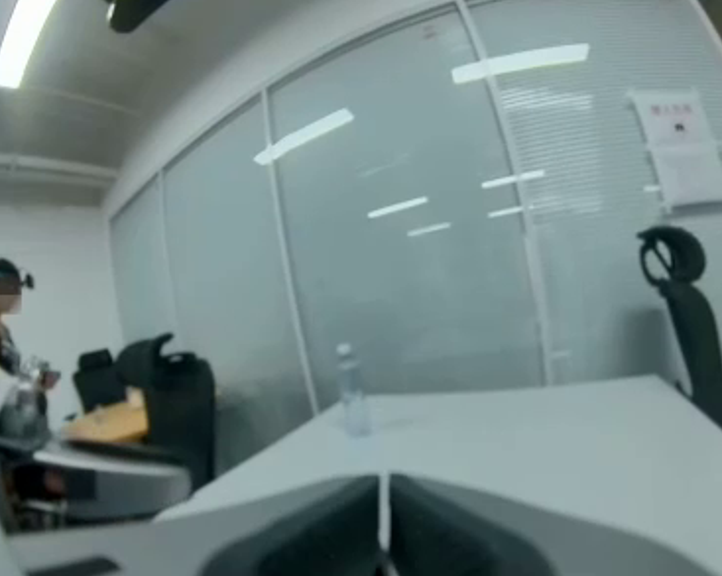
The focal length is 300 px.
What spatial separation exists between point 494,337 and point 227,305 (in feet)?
4.790

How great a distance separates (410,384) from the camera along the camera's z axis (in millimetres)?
1192

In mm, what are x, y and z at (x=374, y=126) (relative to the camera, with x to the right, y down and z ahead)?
(52, -718, 1253)

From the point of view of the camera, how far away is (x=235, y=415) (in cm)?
171.5

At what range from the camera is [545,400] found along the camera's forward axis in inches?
24.94

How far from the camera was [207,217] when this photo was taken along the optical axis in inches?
69.28

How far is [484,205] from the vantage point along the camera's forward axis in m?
1.054

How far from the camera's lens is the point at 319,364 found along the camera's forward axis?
139.8 centimetres

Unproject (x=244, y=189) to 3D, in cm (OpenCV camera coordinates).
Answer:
(-64.9, -55.9, 160.5)

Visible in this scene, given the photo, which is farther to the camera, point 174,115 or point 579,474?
point 174,115

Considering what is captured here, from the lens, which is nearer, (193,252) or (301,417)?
(301,417)

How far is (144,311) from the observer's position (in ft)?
7.199

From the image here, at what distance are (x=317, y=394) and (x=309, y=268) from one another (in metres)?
0.625

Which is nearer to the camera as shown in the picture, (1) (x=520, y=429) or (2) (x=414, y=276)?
(1) (x=520, y=429)

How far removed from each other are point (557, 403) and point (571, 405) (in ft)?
0.123

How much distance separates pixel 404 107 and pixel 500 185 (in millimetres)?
543

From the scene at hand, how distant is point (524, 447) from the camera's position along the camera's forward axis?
17.96 inches
